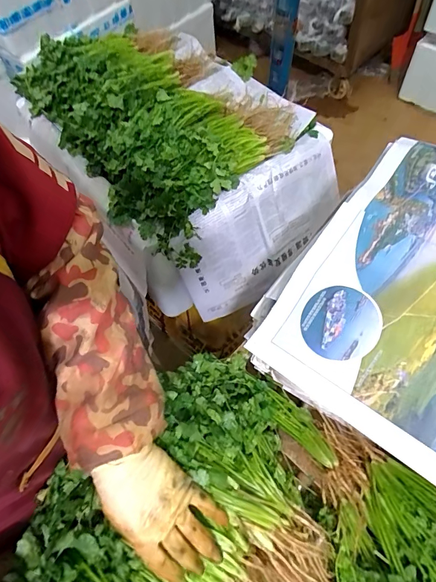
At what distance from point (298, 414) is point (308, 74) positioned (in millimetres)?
2274

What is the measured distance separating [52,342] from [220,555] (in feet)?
0.928

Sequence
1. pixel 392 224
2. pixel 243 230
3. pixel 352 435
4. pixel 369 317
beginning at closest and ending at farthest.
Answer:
pixel 369 317, pixel 392 224, pixel 352 435, pixel 243 230

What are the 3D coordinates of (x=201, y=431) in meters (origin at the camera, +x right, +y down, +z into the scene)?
(-0.020, 0.177, 0.470)

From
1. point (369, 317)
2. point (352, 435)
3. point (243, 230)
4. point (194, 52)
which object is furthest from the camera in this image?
point (194, 52)

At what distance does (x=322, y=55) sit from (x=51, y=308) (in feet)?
7.222

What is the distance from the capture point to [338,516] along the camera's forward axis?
0.451 meters

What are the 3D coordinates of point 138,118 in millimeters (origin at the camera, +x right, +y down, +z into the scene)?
(-138, -299, 645)

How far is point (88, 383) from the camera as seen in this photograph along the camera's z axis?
367mm

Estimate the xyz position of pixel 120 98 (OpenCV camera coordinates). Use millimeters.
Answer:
(-178, -351, 678)

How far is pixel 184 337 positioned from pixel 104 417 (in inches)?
35.69

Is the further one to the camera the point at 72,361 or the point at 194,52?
the point at 194,52

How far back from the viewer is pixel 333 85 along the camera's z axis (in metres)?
2.143

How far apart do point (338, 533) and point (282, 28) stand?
3.201 feet

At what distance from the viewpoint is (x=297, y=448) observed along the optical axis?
1.691ft

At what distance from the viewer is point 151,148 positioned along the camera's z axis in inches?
24.42

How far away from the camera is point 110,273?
39.2cm

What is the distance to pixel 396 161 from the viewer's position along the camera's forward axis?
0.451 metres

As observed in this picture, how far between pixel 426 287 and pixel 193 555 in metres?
0.364

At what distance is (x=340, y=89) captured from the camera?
2.143 metres

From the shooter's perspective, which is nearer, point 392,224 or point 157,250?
point 392,224

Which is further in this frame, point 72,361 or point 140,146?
point 140,146

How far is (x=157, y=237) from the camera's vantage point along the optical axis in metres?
0.581
